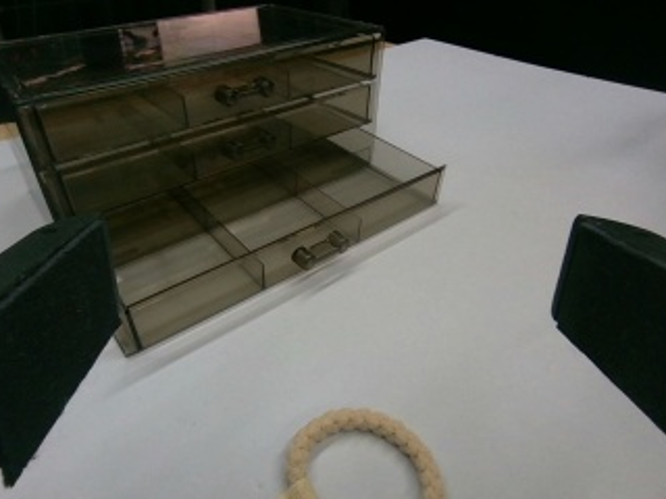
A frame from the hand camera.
The distance from the camera to the spot at pixel x=423, y=335 is 23.2 cm.
From the viewpoint of this photo, the spot at pixel x=300, y=441 is 17.8 cm away.
The depth of the spot at pixel x=600, y=329 is 8.3 cm.
The distance from the spot at pixel x=50, y=80 to the spot at pixel x=540, y=414 is 34.4 cm.
From the viewpoint of this photo, the spot at pixel x=381, y=206 is 28.6 cm away.
The spot at pixel x=5, y=263 sits 6.5 cm from the camera.
The spot at pixel x=50, y=80 lies at roughly 28.8 cm from the camera.
